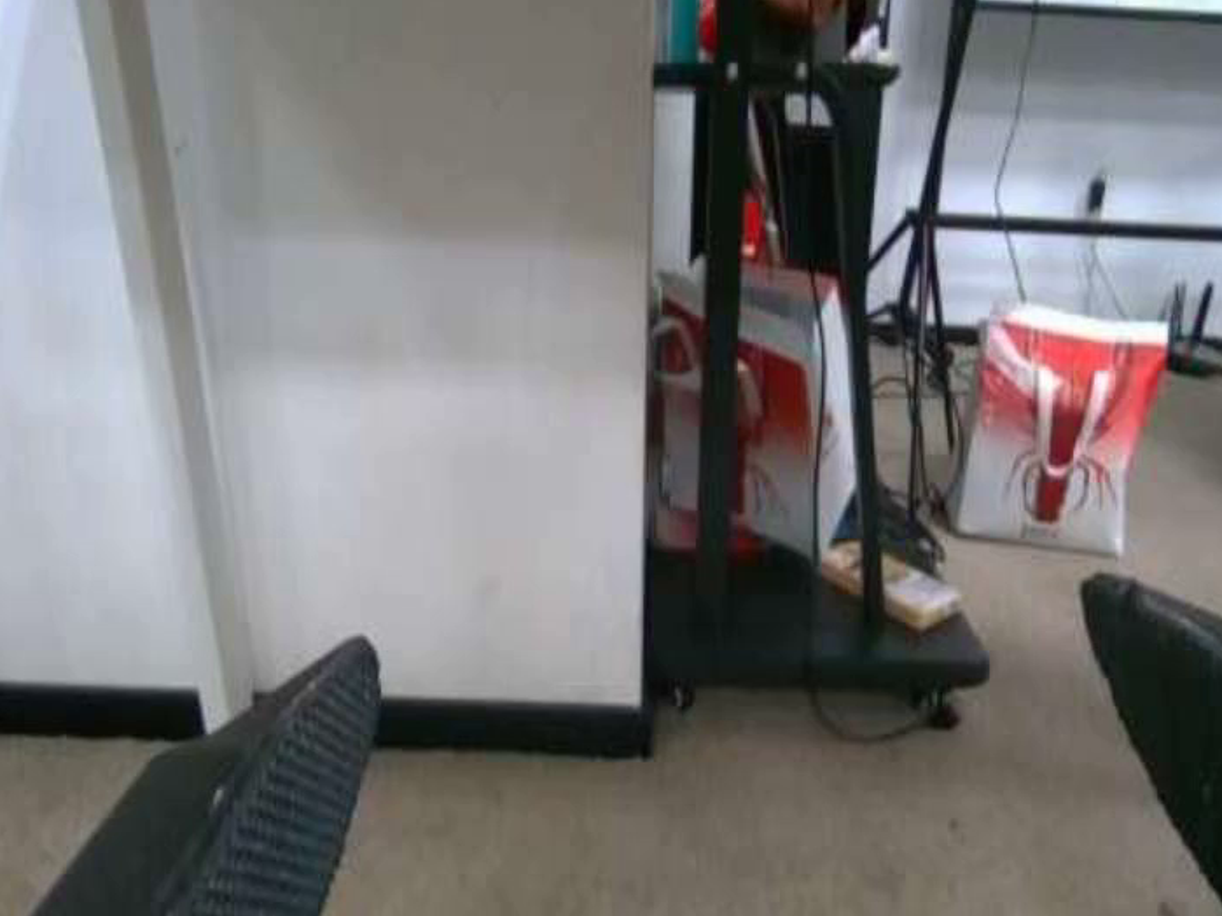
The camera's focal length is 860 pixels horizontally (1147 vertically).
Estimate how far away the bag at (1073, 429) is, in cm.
137.2
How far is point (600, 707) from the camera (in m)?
0.958
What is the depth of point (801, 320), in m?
0.974
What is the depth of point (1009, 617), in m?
1.288
